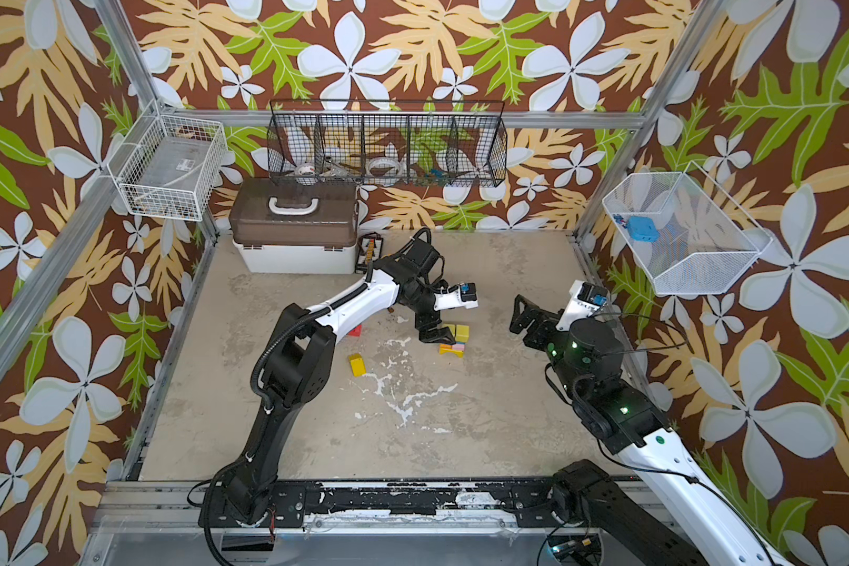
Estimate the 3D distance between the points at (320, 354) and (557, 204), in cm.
95.3
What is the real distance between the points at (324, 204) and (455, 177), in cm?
38.2
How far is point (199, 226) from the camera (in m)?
1.208
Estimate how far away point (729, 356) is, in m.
0.728
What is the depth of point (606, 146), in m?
1.031
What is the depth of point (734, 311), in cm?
72.3
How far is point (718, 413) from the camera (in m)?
0.754
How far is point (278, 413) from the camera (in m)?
0.588
